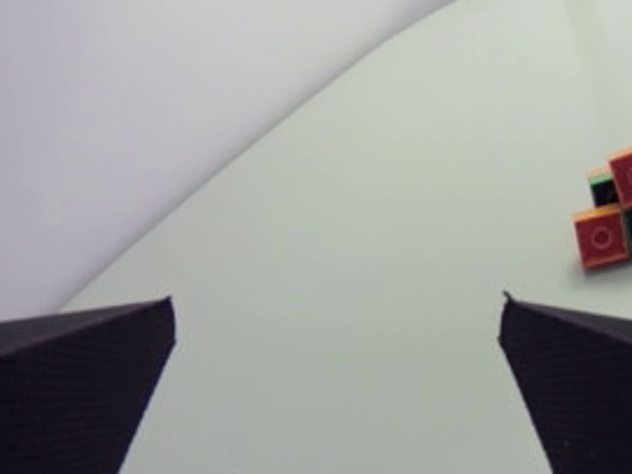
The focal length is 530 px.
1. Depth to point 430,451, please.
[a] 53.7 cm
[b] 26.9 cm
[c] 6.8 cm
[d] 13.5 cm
[b] 26.9 cm
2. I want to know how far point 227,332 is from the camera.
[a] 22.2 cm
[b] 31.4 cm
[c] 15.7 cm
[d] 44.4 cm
[d] 44.4 cm
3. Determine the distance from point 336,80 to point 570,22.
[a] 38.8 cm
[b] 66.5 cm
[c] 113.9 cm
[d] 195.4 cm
[a] 38.8 cm
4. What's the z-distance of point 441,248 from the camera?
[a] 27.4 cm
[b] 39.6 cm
[b] 39.6 cm
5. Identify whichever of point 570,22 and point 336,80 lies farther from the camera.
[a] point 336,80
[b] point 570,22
[a] point 336,80
